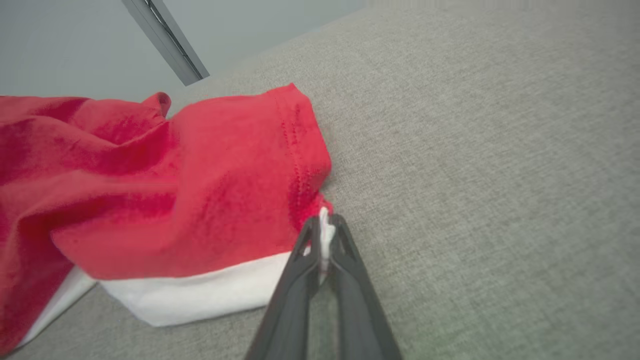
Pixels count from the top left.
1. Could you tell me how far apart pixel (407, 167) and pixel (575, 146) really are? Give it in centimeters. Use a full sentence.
The segment joining pixel (407, 167) and pixel (575, 146) has a length of 7.1 cm.
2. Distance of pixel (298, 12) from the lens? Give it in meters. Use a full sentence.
Pixel (298, 12) lies at roughly 0.514 m from the camera.
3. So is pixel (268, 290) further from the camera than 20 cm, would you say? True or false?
false
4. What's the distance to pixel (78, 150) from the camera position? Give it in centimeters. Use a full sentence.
Seen from the camera, pixel (78, 150) lies at a depth of 14.4 cm.
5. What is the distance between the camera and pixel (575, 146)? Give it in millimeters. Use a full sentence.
Pixel (575, 146) is at a depth of 102 mm.
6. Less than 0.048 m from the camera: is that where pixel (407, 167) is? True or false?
false
